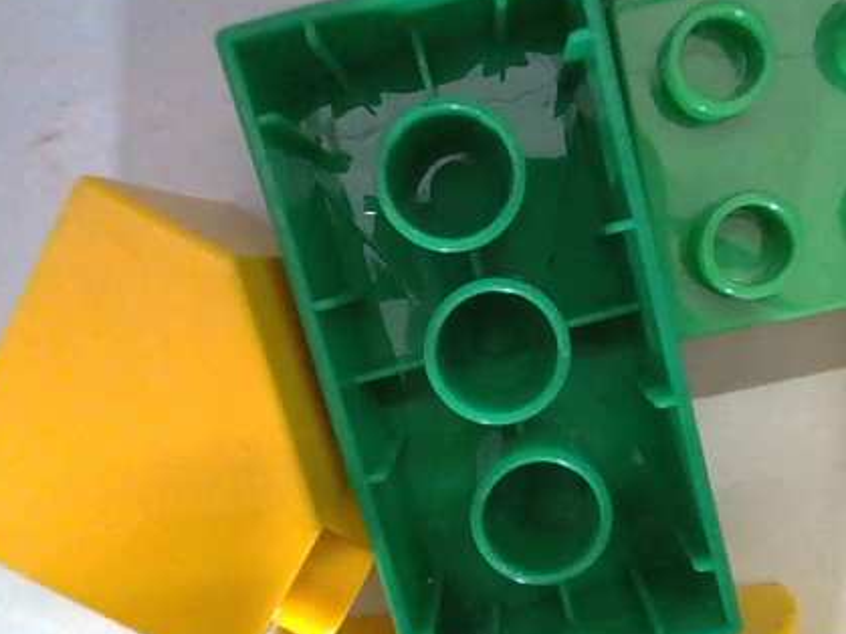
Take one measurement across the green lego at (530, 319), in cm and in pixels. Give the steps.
Real size: about 3.1 cm
Edge pixels: (319, 376), (665, 283)
Size in the image = sqrt((665 - 319)^2 + (376 - 283)^2) = 358 px
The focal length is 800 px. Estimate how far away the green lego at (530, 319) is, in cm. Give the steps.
Distance = focal length * real size / size in the image = 800 * 3.1 / 358 = 6.9 cm
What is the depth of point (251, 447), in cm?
6.2
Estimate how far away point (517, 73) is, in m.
0.083
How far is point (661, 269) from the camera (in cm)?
6.8
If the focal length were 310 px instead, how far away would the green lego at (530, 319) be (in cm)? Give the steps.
Distance = focal length * real size / size in the image = 310 * 3.1 / 358 = 2.7 cm
